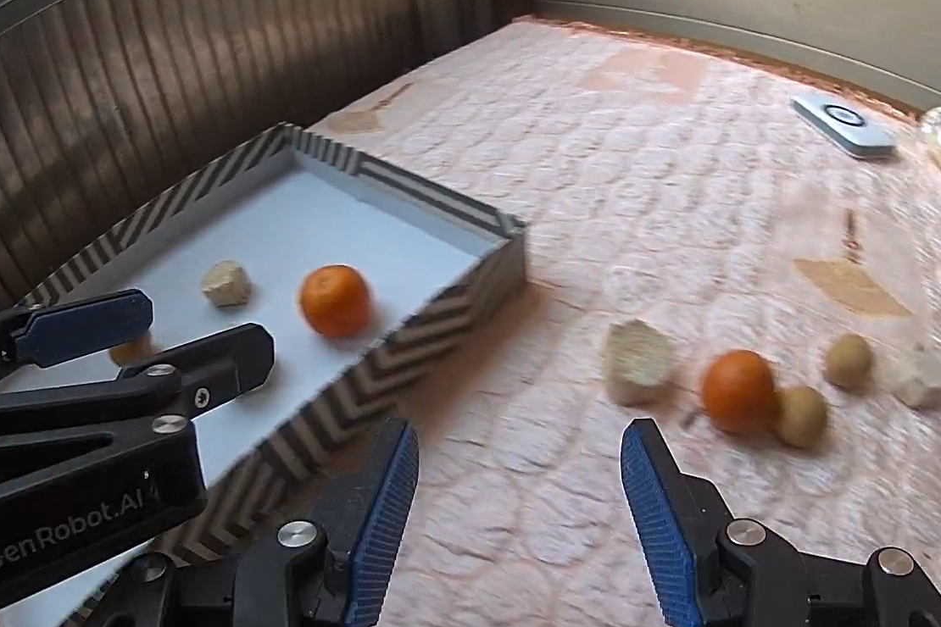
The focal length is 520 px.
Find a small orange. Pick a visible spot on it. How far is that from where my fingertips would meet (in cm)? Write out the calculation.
Where the fingertips would meet: pixel (515, 445), depth ≈ 12.9 cm
Small orange: pixel (335, 297), depth ≈ 22.0 cm
Ahead = object depth − fingertip depth = 22.0 − 12.9 = 9.1 cm
Right of the fingertips ≈ -7.8 cm
Down from the fingertips ≈ -3.8 cm
Distance = √(ahead² + right² + down²) = √(9.1² + (-7.8)² + (-3.8)²) = 12.6 cm
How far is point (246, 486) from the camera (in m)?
0.157
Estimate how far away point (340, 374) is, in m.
0.174
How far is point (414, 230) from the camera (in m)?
0.291
